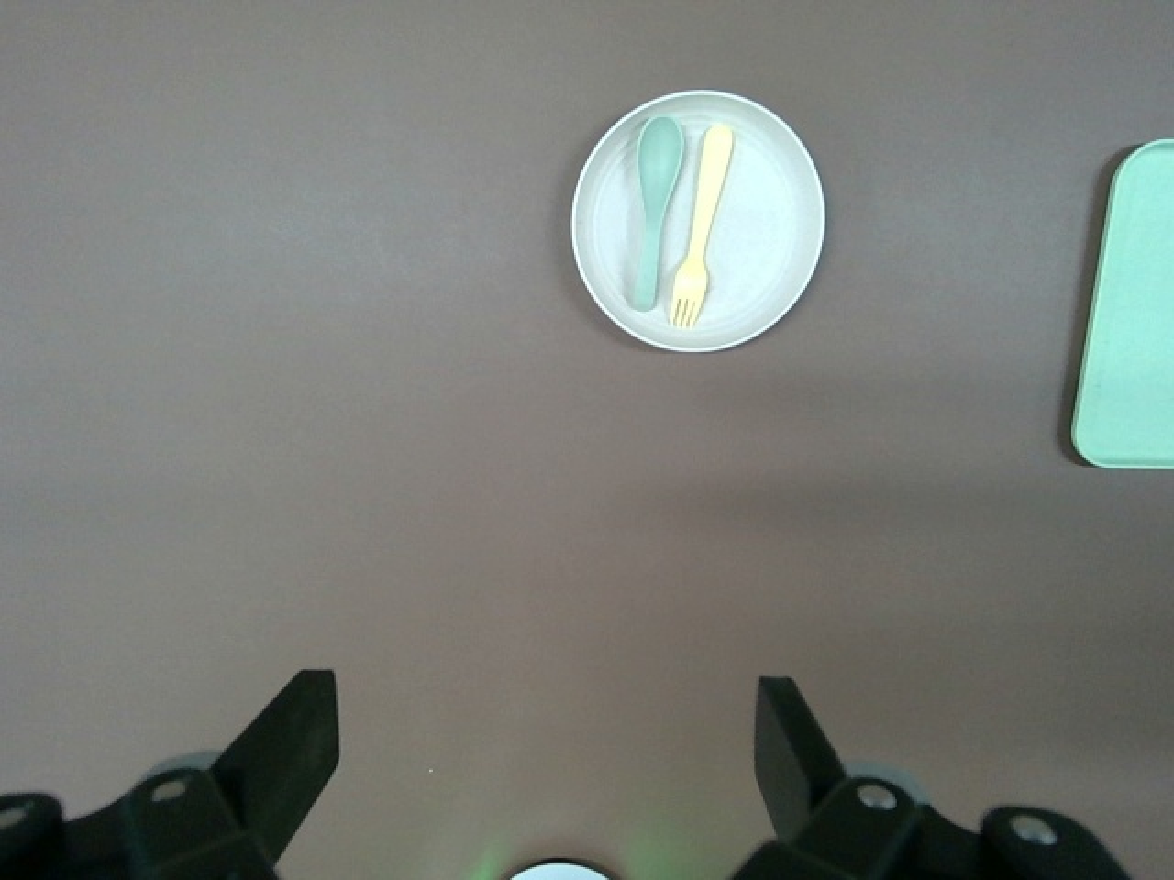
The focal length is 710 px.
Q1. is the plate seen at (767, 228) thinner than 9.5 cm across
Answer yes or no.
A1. no

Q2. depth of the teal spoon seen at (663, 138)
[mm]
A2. about 551 mm

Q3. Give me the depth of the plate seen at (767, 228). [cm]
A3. about 57.9 cm

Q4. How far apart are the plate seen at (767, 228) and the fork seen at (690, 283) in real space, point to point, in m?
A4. about 0.078 m

